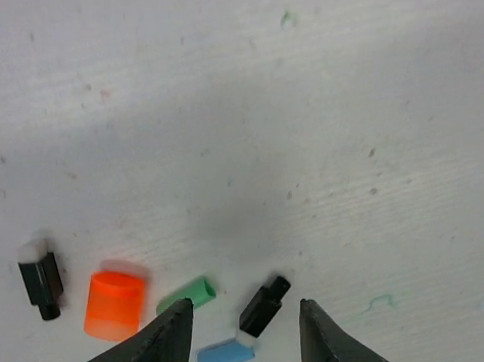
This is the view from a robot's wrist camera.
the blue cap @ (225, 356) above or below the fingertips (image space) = Below.
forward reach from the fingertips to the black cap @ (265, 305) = 29 millimeters.
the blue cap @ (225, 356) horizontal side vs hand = Left.
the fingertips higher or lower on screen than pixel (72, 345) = Higher.
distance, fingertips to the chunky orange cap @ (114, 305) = 84 millimeters.
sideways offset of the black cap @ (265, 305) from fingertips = Right by 4 millimeters.
